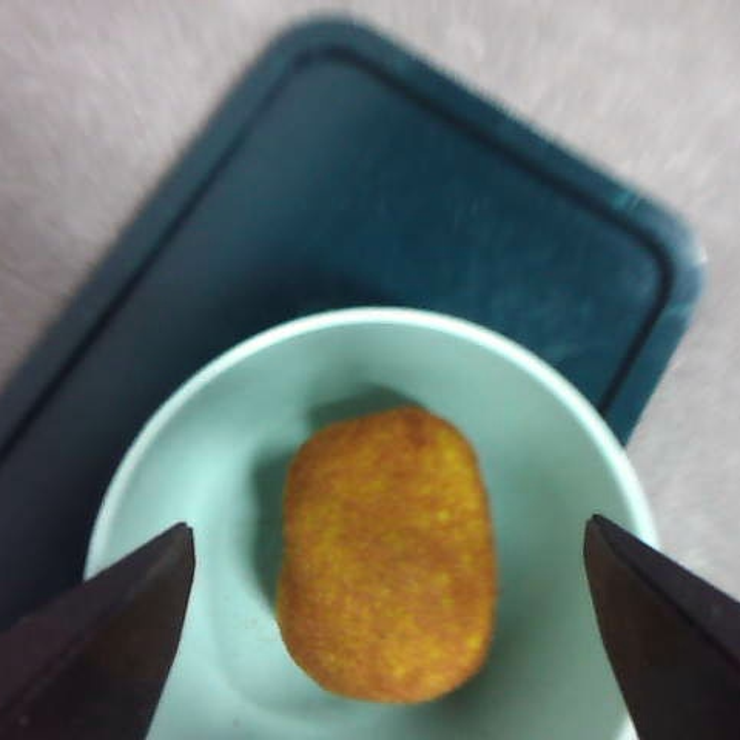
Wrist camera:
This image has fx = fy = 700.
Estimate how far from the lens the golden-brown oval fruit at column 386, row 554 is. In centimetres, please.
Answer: Maybe 16.0 cm.
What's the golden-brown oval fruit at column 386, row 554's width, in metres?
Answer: Roughly 0.051 m.
